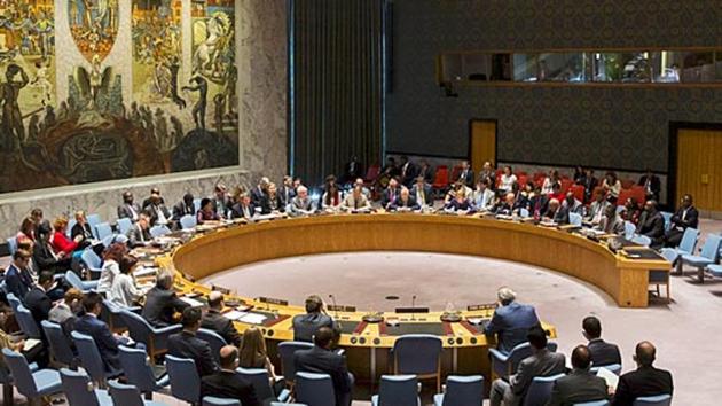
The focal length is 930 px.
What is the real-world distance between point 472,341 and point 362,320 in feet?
4.18

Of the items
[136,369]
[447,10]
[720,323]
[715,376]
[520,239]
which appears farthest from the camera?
[447,10]

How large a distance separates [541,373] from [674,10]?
51.1 feet

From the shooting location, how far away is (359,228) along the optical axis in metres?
17.4

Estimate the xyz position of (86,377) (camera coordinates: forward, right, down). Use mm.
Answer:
(7488, -2214, 1410)

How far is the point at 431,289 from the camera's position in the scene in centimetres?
1445

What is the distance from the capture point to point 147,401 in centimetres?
792

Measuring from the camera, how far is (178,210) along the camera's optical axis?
1677cm

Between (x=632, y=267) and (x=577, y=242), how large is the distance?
1980 millimetres

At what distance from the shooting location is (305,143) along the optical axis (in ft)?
79.1

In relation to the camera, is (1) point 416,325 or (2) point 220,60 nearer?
(1) point 416,325

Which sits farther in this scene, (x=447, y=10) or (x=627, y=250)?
(x=447, y=10)

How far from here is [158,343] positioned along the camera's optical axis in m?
9.62

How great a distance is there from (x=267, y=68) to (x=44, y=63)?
19.6ft

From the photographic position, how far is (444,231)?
17.2m

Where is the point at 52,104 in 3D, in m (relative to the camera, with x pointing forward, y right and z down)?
(17.30, -5.75, -1.83)

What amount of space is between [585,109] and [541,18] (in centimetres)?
263

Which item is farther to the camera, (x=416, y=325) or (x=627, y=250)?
(x=627, y=250)

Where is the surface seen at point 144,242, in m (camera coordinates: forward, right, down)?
(14.10, -3.28, 0.60)

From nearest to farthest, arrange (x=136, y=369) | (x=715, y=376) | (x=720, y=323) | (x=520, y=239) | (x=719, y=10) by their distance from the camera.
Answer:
(x=136, y=369) → (x=715, y=376) → (x=720, y=323) → (x=520, y=239) → (x=719, y=10)

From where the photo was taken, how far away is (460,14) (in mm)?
25359

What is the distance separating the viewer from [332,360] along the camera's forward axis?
312 inches

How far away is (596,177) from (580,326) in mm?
11326
